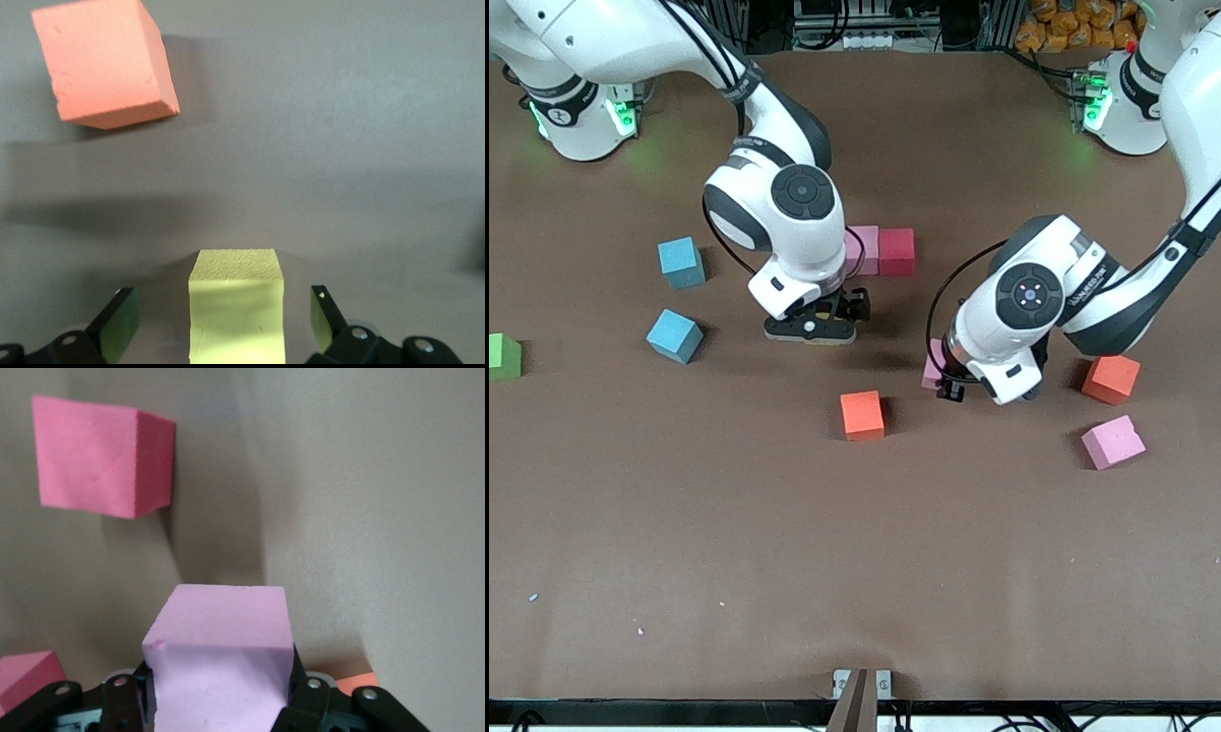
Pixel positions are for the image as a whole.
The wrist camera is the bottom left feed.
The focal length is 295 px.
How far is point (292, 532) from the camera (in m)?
0.221
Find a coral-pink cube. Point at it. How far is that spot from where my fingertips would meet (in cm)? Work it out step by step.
Where the fingertips would meet: pixel (226, 664), depth ≈ 16.4 cm
Coral-pink cube: pixel (98, 455), depth ≈ 16.1 cm
Ahead = object depth − fingertip depth = 16.1 − 16.4 = -0.3 cm
Right of the fingertips ≈ -7.0 cm
Down from the fingertips ≈ -11.6 cm
Distance = √(ahead² + right² + down²) = √((-0.3)² + (-7.0)² + (-11.6)²) = 13.6 cm
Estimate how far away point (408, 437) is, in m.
0.193
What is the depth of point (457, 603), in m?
0.221
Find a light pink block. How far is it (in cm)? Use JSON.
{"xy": [224, 664], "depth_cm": 11.8}
